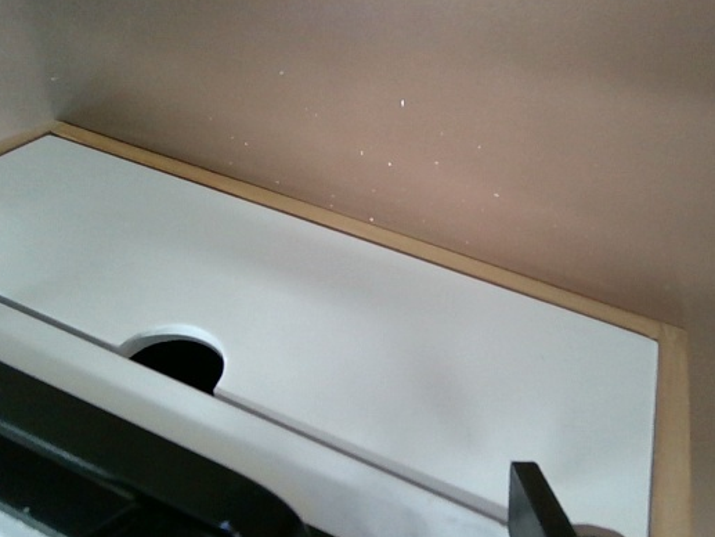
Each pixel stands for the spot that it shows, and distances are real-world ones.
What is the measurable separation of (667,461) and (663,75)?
0.414 ft

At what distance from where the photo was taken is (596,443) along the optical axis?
6.83 inches

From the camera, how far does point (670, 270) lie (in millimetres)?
200

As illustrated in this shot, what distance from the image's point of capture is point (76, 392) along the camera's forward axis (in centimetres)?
17.1

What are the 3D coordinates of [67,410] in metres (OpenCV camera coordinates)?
(-0.077, 0.038, 0.146)

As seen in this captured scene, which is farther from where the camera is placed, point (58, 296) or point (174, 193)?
point (174, 193)

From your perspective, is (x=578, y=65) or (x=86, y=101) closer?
(x=578, y=65)

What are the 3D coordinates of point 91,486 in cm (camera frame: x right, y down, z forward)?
(-6.6, 5.4, 13.5)

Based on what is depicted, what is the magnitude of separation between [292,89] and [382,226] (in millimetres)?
72

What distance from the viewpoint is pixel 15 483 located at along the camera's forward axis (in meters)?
0.14

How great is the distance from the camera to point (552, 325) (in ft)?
0.69

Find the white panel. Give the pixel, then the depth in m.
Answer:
(404, 345), 0.202 m

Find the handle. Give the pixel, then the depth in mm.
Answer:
(154,496), 126 mm

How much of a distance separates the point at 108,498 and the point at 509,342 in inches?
5.62

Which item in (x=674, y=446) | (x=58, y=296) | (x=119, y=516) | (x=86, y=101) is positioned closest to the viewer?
(x=119, y=516)

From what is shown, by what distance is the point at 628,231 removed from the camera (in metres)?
0.20

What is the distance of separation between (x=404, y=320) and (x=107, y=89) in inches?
7.61

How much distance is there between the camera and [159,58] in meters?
0.25

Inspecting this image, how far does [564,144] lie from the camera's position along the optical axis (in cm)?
19.1
